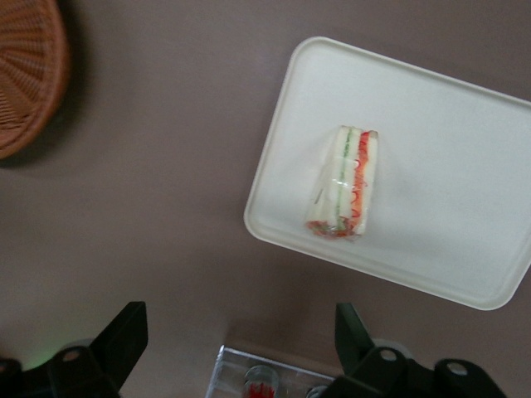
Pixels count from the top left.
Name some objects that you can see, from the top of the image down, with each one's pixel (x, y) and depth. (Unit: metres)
- brown wicker basket: [34, 58]; 0.408 m
- wrapped sandwich: [339, 205]; 0.345 m
- white tray: [450, 216]; 0.414 m
- clear plastic container: [230, 376]; 0.501 m

